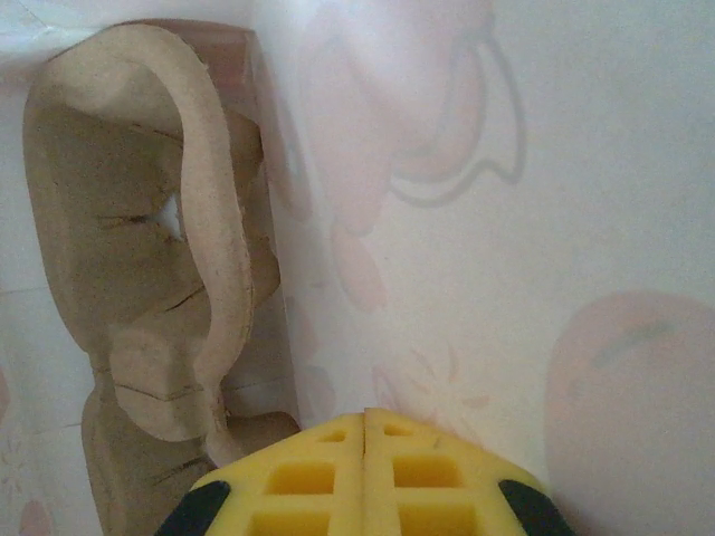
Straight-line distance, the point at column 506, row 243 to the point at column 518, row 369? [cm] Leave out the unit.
1.8
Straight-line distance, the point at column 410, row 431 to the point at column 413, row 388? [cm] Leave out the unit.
1.1
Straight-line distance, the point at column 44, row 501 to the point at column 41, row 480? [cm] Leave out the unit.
1.0
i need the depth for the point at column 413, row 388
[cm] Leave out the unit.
9.0
